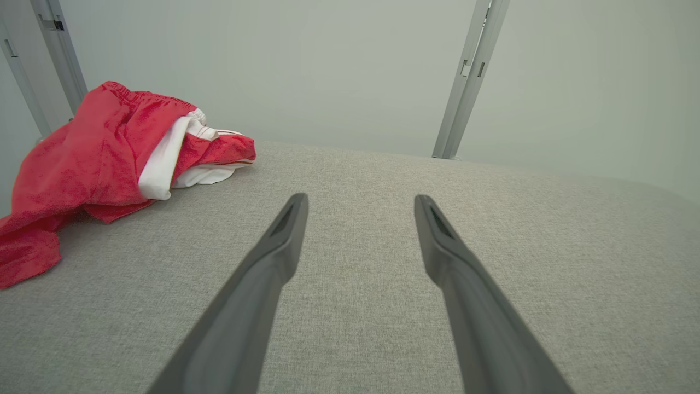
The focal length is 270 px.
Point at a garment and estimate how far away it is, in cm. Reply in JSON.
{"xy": [81, 170], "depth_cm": 21.5}
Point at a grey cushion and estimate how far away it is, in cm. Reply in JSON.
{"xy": [584, 242], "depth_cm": 30.1}
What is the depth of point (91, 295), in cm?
19.5
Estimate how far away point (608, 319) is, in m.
0.223
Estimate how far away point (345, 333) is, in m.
0.193
